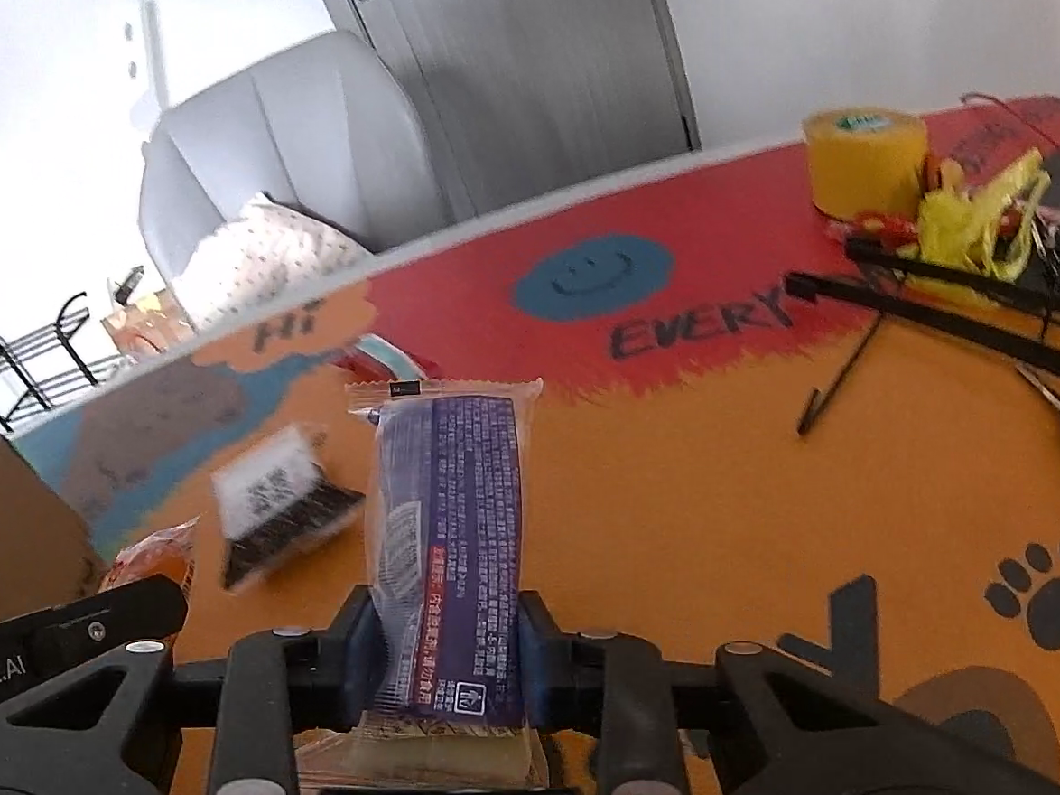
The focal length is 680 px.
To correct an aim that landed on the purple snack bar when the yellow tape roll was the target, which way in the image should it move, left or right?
Right.
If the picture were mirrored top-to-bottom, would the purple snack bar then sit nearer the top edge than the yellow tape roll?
Yes.
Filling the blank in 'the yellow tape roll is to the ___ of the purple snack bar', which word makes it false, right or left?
Left.
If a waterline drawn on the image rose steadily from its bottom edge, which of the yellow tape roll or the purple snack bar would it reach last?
The yellow tape roll.
